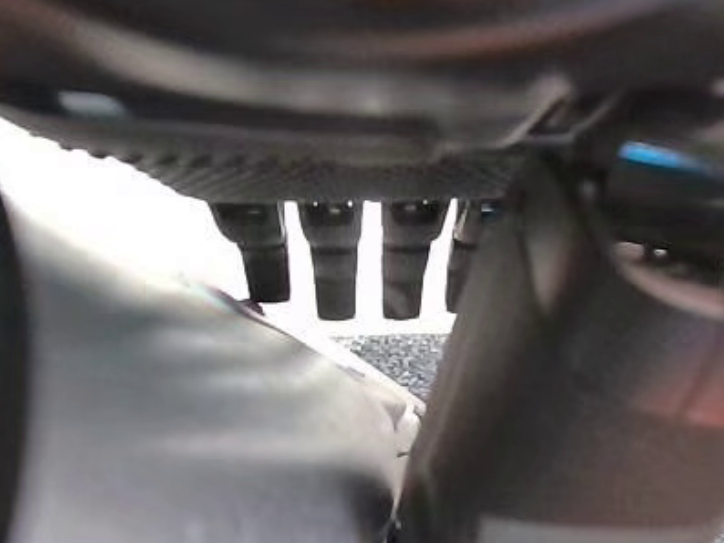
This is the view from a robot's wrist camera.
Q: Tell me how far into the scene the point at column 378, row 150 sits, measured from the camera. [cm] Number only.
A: 7.0
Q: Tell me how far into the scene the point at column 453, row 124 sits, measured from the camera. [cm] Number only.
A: 6.4
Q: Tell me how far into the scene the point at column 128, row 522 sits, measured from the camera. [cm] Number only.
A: 6.2
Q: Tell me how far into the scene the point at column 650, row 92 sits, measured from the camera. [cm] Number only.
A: 5.8
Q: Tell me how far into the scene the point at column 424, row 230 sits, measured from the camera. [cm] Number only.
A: 13.1
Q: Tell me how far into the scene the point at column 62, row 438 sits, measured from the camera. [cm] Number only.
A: 6.0
